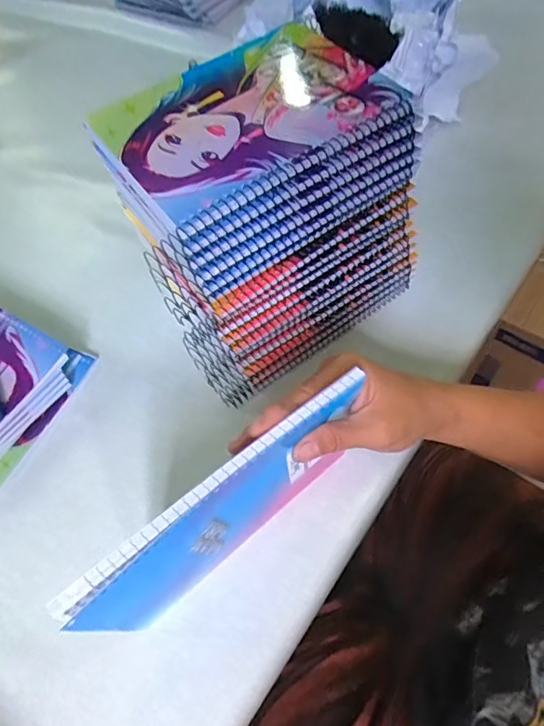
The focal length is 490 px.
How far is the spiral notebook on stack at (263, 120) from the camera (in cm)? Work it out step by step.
Edges: (125, 207), (369, 64)
Physical size ≈ 20.3 cm
Apparent size = √((369 − 125)² + (207 − 64)²) = 283 px
Distance from the camera = focal length × physical size / apparent size = 490 × 20.3 / 283 = 35.1 cm
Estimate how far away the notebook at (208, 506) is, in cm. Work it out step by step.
Edges: (57, 620), (364, 377)
Physical size ≈ 24.4 cm
Apparent size = √((364 − 57)² + (620 − 377)²) = 392 px
Distance from the camera = focal length × physical size / apparent size = 490 × 24.4 / 392 = 30.5 cm
